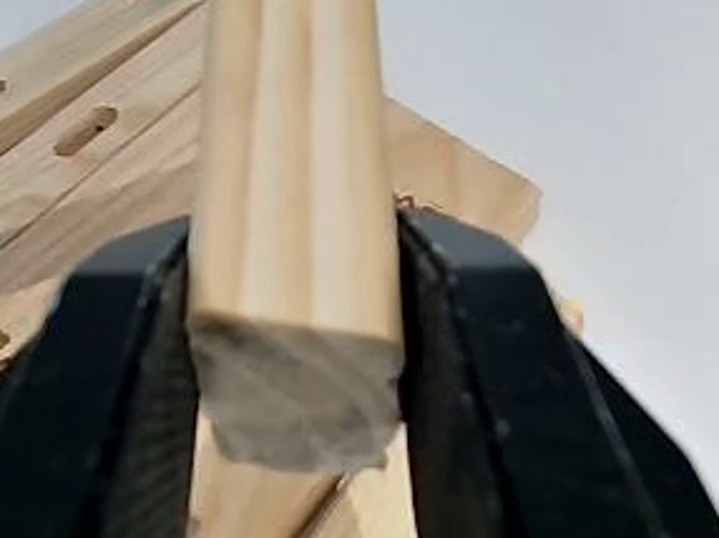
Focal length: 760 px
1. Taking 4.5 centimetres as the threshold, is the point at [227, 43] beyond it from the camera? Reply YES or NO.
YES
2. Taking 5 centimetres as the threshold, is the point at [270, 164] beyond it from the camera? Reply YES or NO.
YES
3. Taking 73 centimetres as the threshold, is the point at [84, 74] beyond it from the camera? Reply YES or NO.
NO
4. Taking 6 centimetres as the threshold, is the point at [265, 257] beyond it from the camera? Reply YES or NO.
YES
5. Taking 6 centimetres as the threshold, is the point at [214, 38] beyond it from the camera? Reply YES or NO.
YES
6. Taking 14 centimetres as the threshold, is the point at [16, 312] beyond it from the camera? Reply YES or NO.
YES
